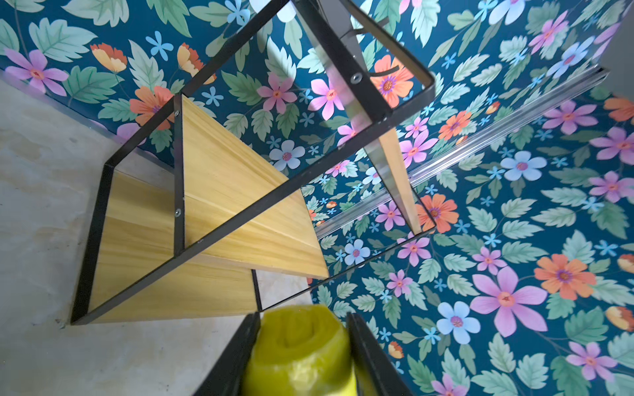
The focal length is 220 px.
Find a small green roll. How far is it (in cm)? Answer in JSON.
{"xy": [300, 362], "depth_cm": 7.4}
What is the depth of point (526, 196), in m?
0.587
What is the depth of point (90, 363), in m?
0.225
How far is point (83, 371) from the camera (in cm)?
21.8
